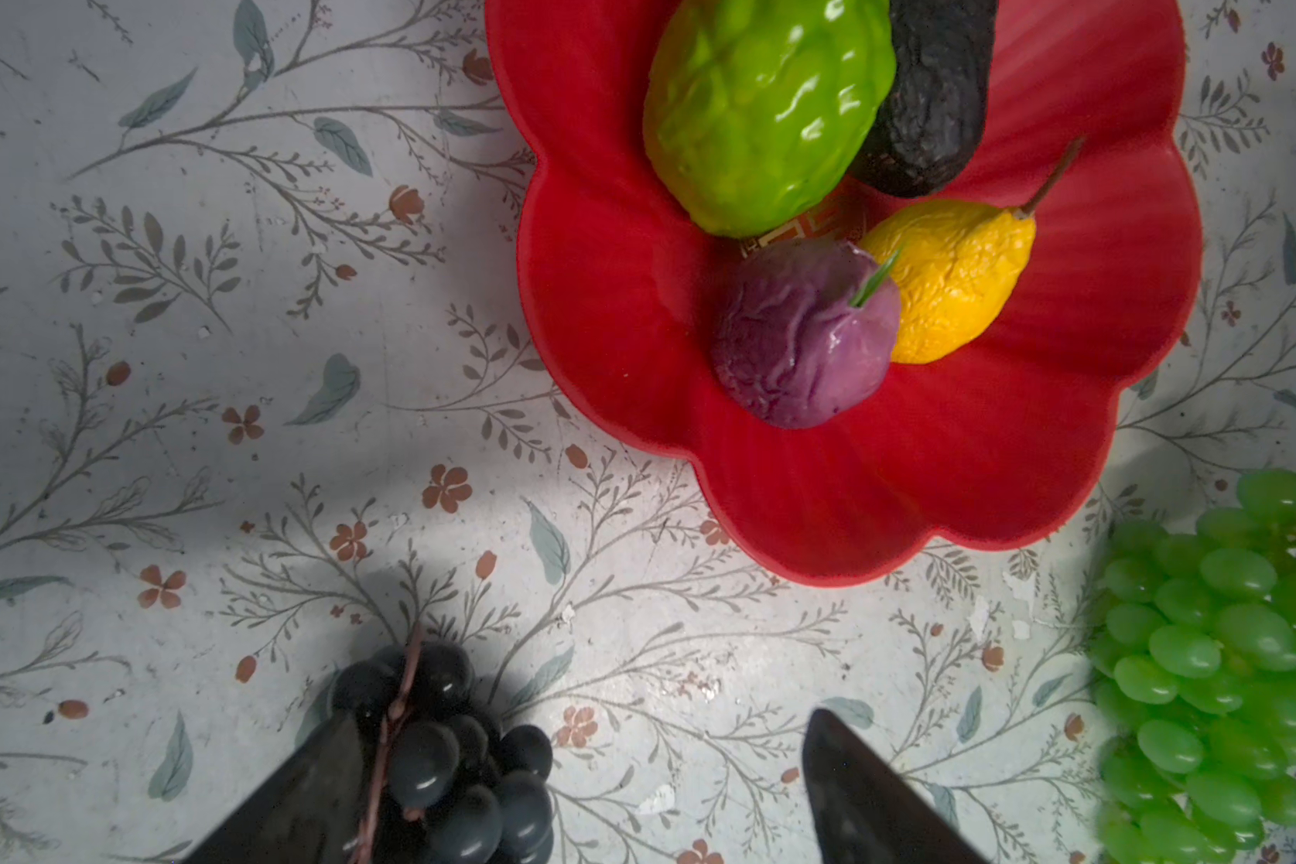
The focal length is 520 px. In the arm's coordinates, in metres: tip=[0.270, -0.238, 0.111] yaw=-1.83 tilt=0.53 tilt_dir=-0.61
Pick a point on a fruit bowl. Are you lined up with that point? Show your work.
Fruit bowl: at (967, 457)
Spot straight below the gripper: (518, 602)
Offset right in the image ≈ 0.165 m
Offset up in the image ≈ 0.049 m
Image right, in the arm's axes = (cos(yaw), sin(yaw)) = (cos(-1.83), sin(-1.83)) = (-0.256, -0.967)
Image up, in the arm's axes = (-sin(yaw), cos(yaw)) = (0.967, -0.256)
Move = offset right · image right + offset up · image up = 0.165 · (-0.256, -0.967) + 0.049 · (0.967, -0.256) = (0.005, -0.172) m
New position = tip + move = (0.270, -0.238) + (0.005, -0.172) = (0.275, -0.410) m
Distance to move = √(0.005² + (-0.172)²) = 0.172 m
Lined up (within 0.02 m)? 0.172 ≥ 0.02, so no
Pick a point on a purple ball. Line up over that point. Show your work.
Purple ball: at (802, 351)
Spot straight below the gripper: (518, 602)
Offset right in the image ≈ 0.078 m
Offset up in the image ≈ 0.079 m
Image right, in the arm's axes = (cos(yaw), sin(yaw)) = (cos(-1.83), sin(-1.83)) = (-0.256, -0.967)
Image up, in the arm's axes = (-sin(yaw), cos(yaw)) = (0.967, -0.256)
Move = offset right · image right + offset up · image up = 0.078 · (-0.256, -0.967) + 0.079 · (0.967, -0.256) = (0.056, -0.096) m
New position = tip + move = (0.270, -0.238) + (0.056, -0.096) = (0.326, -0.334) m
Distance to move = √(0.056² + (-0.096)²) = 0.111 m
Lined up to begin with (within 0.02 m)? 0.111 ≥ 0.02, so no
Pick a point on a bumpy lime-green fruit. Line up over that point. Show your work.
Bumpy lime-green fruit: at (771, 70)
Spot straight below the gripper: (518, 602)
Offset right in the image ≈ 0.058 m
Offset up in the image ≈ 0.143 m
Image right, in the arm's axes = (cos(yaw), sin(yaw)) = (cos(-1.83), sin(-1.83)) = (-0.256, -0.967)
Image up, in the arm's axes = (-sin(yaw), cos(yaw)) = (0.967, -0.256)
Move = offset right · image right + offset up · image up = 0.058 · (-0.256, -0.967) + 0.143 · (0.967, -0.256) = (0.123, -0.093) m
New position = tip + move = (0.270, -0.238) + (0.123, -0.093) = (0.393, -0.331) m
Distance to move = √(0.123² + (-0.093)²) = 0.154 m
Lined up to begin with (within 0.02 m)? 0.154 ≥ 0.02, so no
